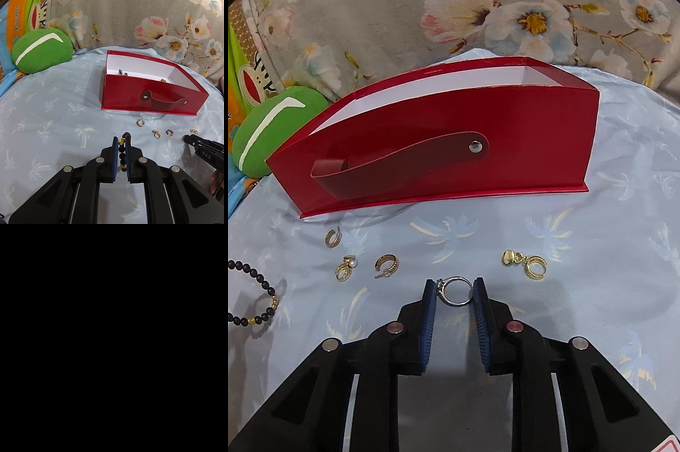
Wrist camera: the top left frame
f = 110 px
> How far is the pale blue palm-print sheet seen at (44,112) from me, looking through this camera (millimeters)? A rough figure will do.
It's roughly 229 millimeters from the lens.
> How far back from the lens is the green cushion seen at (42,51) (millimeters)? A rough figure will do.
Its depth is about 360 millimeters.
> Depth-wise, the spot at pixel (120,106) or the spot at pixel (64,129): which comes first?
The spot at pixel (64,129), by the look of it.
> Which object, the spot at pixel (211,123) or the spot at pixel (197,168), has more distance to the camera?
It's the spot at pixel (211,123).
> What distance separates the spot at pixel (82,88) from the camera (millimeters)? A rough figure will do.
Approximately 315 millimeters.
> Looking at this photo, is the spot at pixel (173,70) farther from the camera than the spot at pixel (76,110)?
Yep
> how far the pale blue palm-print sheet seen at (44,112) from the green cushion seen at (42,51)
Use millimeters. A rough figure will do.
Close to 349 millimeters.
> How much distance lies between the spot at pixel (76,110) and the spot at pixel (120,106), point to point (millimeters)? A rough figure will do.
Roughly 107 millimeters.
